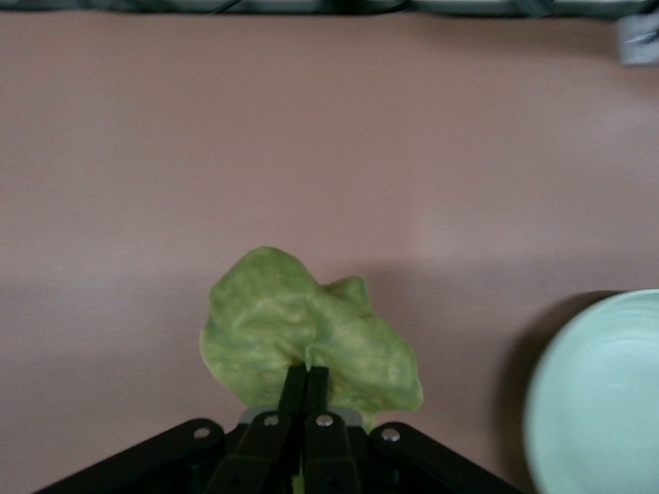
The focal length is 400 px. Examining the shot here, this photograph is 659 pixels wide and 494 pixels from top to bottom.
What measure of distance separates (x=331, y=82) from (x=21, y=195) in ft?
0.838

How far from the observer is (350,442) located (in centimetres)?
11.5

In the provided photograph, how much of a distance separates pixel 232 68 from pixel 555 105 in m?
0.270

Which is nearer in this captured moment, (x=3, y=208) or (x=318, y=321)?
(x=318, y=321)

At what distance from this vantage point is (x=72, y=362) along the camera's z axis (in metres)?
0.290

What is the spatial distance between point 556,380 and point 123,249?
34.5 cm

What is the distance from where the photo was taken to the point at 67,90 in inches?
12.26

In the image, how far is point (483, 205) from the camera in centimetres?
32.1

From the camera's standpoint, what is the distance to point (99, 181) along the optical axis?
30.6 cm

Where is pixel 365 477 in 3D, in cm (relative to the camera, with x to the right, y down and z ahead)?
(0.9, 6.2, 10.9)

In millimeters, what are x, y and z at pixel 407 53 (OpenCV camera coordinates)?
(62, -165, 330)

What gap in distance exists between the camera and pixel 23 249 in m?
0.297

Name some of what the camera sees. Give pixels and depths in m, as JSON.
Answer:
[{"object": "green lettuce", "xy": [300, 320], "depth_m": 0.159}, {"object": "mint green plate", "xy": [608, 413], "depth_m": 0.303}]

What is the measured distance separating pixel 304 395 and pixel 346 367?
1.06 inches

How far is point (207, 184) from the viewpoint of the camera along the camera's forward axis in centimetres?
31.0

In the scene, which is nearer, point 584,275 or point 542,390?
point 542,390

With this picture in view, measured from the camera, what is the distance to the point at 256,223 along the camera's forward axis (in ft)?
1.016

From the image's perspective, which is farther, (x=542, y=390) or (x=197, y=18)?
(x=197, y=18)
